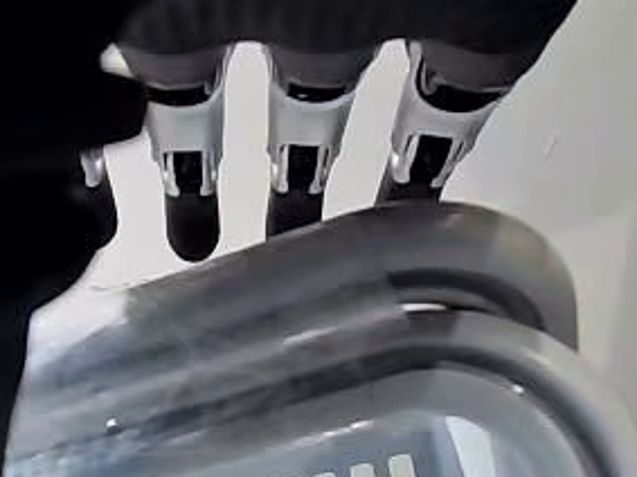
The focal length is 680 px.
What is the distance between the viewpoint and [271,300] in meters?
0.108

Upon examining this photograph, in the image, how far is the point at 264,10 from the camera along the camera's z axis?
79 millimetres

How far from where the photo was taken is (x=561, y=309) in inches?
4.72

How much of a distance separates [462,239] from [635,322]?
1.821ft

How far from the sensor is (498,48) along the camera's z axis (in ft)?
0.320

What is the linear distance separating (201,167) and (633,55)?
1.550 feet

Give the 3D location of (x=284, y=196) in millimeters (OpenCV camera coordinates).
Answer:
(-9, -11, 182)

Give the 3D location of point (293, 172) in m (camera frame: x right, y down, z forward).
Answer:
(-0.007, -0.016, 0.174)

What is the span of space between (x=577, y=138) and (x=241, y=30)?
1.697 ft

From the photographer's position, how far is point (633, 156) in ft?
1.879

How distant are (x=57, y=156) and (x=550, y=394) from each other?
8.2cm

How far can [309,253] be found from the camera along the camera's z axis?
109 millimetres

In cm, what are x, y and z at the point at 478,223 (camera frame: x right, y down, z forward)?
(2.4, -0.2, 11.3)

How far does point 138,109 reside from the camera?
0.069 metres

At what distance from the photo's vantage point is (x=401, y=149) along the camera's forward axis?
0.164 m

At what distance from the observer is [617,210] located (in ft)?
1.911
